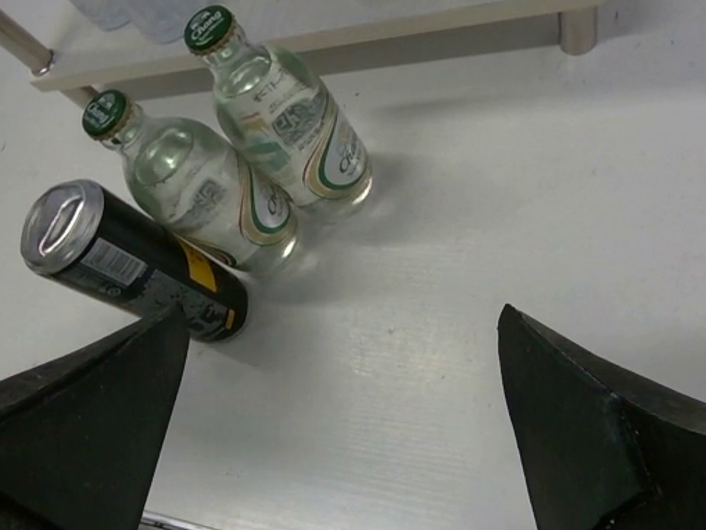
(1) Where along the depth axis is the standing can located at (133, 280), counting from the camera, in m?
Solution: 0.302 meters.
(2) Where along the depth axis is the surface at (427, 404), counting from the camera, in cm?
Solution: 32.4 centimeters.
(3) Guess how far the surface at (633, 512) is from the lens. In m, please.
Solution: 0.075 meters.
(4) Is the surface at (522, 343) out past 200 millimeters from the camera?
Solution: No.
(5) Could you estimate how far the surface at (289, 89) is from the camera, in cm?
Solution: 29.3 centimeters.
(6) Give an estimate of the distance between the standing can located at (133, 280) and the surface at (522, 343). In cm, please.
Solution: 23.8 centimeters.
